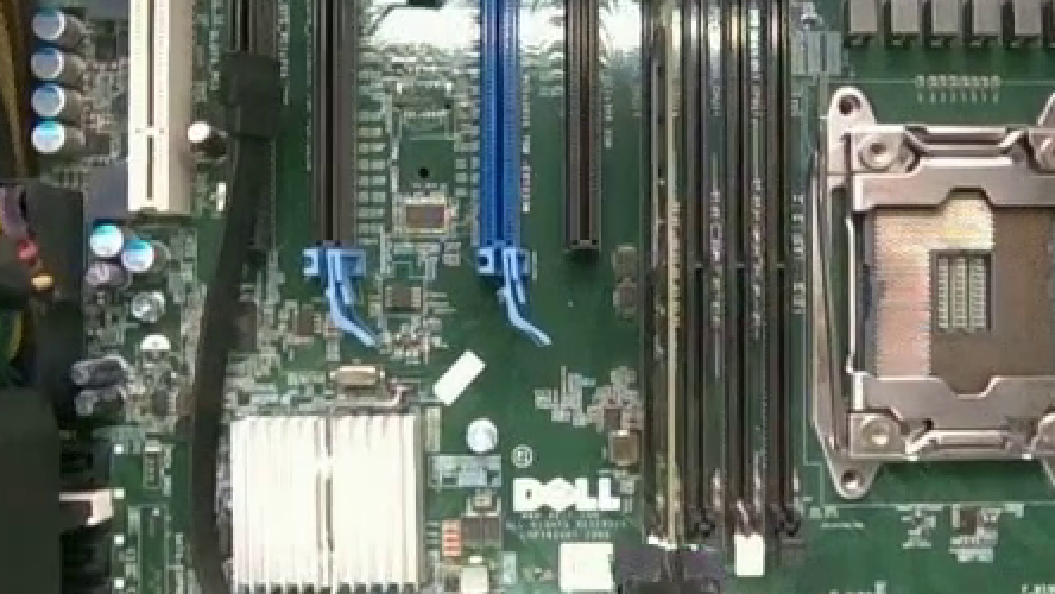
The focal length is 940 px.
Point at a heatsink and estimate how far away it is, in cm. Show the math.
Pixel: (326, 504)
Endpoints: (231, 502), (421, 502)
Apparent span = 421 - 231 = 190 px
Actual span ≈ 4.5 cm
Depth = focal length × actual span / apparent span = 940 × 4.5 / 190 = 22.3 cm
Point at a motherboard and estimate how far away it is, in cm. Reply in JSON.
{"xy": [452, 181], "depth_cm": 23.4}
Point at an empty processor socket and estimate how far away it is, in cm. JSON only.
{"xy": [961, 291], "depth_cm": 23.6}
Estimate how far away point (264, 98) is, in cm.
21.2
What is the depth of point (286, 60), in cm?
23.3
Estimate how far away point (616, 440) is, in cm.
23.4
